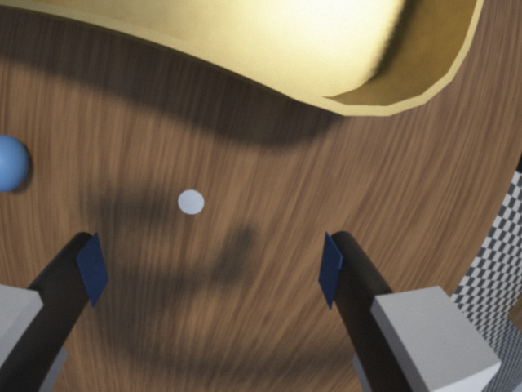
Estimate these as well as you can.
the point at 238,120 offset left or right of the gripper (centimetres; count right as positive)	1.3
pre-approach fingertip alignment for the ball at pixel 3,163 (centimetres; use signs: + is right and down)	[-14.8, -3.0]
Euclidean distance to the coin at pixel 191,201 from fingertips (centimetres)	9.4
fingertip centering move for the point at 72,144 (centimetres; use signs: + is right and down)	[-10.7, -3.3]
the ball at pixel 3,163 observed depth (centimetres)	15.2
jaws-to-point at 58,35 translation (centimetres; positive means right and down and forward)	[-11.4, -11.4, 9.1]
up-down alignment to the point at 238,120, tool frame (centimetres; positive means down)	-4.5
